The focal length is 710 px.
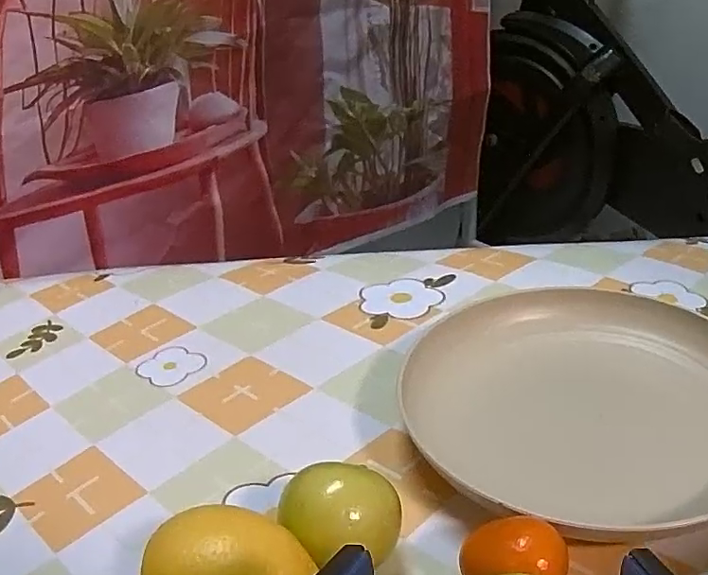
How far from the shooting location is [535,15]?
1.29 metres

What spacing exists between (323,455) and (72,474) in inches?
5.16

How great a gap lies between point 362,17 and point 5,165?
1.939 feet

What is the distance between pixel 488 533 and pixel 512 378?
13.7cm

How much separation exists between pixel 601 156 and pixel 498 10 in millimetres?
377

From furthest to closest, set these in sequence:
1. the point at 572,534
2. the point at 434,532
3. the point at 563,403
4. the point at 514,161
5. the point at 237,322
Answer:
the point at 514,161 > the point at 237,322 > the point at 563,403 > the point at 434,532 > the point at 572,534

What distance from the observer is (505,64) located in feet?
4.45

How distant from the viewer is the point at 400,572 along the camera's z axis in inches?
10.44

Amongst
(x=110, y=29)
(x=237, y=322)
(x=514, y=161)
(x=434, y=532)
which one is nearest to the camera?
(x=434, y=532)

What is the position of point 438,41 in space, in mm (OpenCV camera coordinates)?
(134, -441, 1207)

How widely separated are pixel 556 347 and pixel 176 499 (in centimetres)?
22.1

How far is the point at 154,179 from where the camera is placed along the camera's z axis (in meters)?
0.94

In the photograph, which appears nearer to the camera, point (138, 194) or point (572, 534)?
point (572, 534)

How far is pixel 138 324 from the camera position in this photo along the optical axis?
1.515 feet

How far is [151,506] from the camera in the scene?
1.014 feet

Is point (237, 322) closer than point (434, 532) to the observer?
No

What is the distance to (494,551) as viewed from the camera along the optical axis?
235mm

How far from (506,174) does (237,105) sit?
2.183 ft

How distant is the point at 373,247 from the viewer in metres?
1.27

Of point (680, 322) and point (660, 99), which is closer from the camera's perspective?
point (680, 322)

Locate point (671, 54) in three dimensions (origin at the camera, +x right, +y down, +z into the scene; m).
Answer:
(0.655, -0.528, 1.370)

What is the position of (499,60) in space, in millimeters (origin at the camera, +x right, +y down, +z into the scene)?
(277, -467, 1377)

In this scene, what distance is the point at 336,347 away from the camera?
1.380 feet
